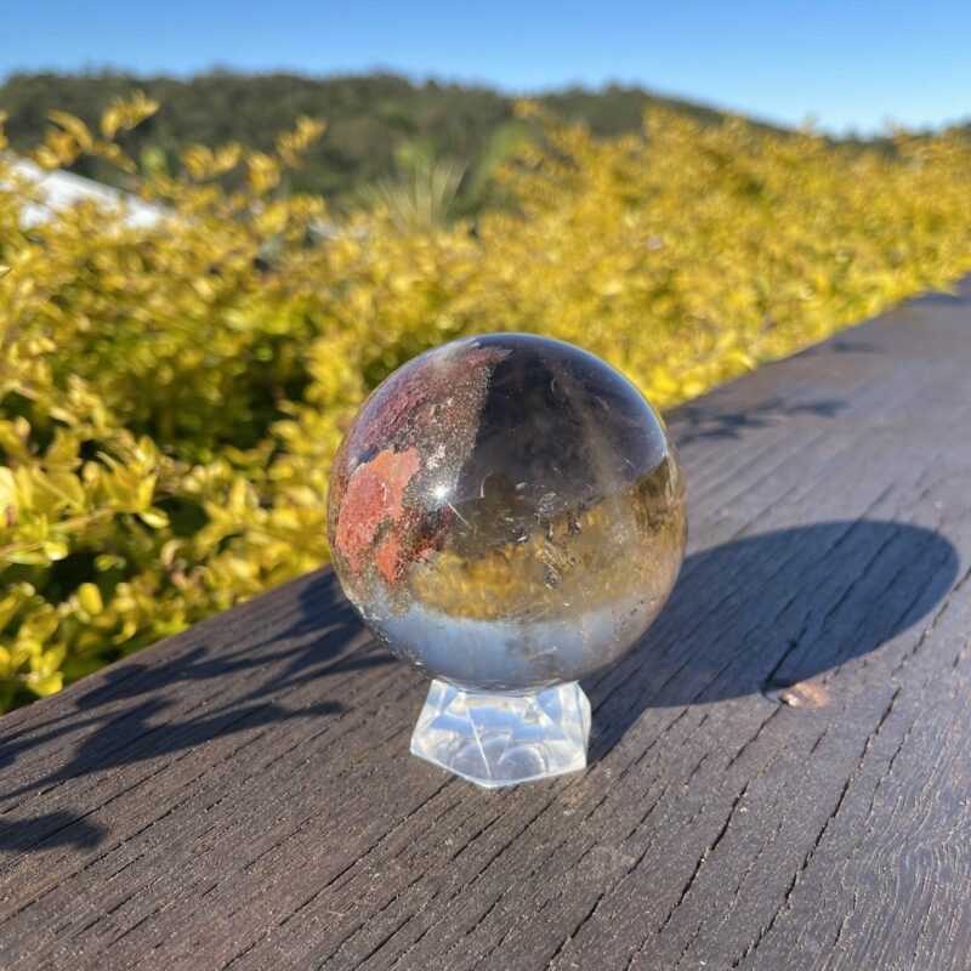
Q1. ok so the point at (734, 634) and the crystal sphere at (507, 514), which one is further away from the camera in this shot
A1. The point at (734, 634).

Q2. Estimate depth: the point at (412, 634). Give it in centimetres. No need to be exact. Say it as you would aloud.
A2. Twenty-four centimetres.

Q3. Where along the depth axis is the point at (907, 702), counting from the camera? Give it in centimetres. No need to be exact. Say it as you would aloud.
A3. Twenty-eight centimetres.

